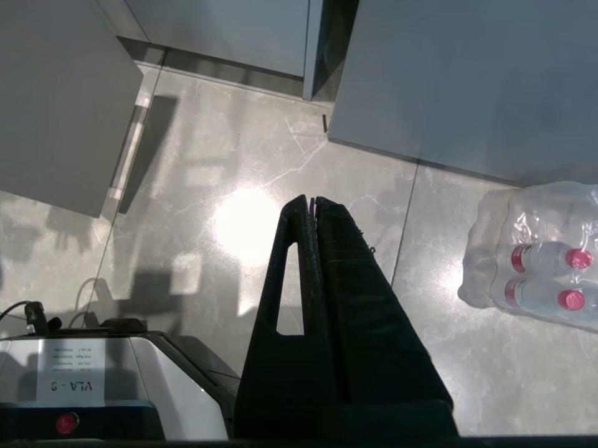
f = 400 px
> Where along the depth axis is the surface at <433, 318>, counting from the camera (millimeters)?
808 mm
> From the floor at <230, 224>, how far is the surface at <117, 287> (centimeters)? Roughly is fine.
27 cm
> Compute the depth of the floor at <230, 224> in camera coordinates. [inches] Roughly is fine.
33 in
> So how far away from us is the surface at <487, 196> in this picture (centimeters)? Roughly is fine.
83 cm
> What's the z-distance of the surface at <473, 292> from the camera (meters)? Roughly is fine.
0.81 m
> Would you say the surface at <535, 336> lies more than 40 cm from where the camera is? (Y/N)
Y
